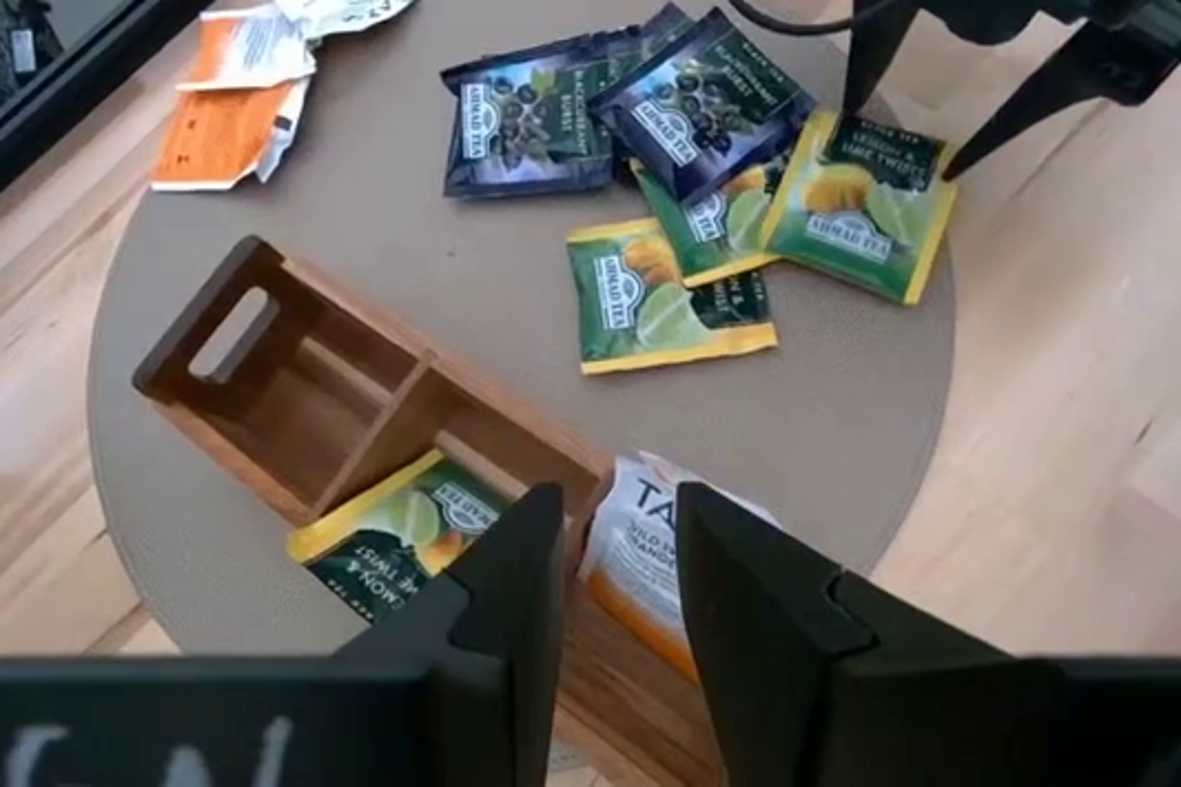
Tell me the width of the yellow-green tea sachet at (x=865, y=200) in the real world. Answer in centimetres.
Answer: approximately 6 centimetres
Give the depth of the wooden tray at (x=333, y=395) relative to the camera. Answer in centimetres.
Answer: approximately 30 centimetres
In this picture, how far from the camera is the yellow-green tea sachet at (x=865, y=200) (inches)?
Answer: approximately 11 inches
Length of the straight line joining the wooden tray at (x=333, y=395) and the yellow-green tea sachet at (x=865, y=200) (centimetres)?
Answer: approximately 23 centimetres
